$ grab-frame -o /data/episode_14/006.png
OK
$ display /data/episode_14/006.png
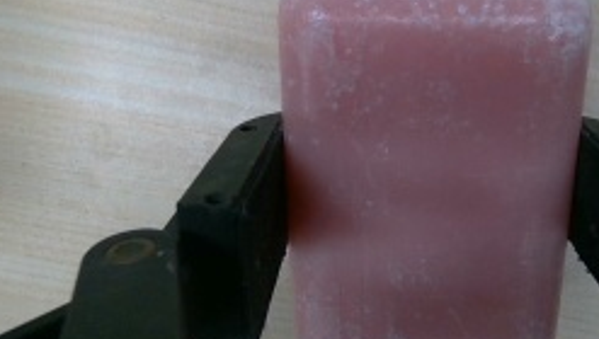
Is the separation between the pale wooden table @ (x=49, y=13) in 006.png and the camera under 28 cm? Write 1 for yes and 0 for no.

1

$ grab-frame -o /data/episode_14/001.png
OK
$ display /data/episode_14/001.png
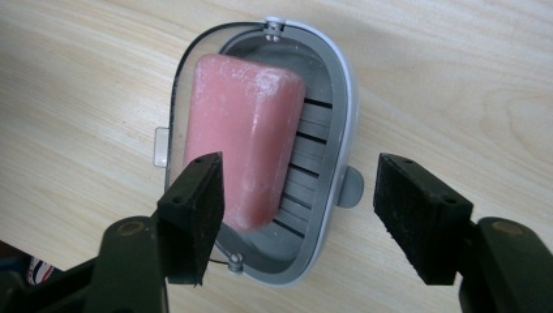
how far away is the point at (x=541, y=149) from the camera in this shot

approximately 16 cm

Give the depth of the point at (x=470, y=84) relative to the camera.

approximately 16 cm

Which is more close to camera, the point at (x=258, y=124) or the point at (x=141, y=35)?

the point at (x=258, y=124)

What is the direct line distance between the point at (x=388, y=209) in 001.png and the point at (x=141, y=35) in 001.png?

approximately 18 cm

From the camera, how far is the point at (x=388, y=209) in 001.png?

approximately 9 cm

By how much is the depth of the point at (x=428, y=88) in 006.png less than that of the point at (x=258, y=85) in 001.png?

2 cm

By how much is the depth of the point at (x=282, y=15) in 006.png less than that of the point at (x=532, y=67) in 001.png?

7 cm

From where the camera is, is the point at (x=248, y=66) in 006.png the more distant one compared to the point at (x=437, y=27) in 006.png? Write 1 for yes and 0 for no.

1

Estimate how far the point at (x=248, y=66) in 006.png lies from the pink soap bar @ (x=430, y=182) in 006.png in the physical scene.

approximately 6 cm

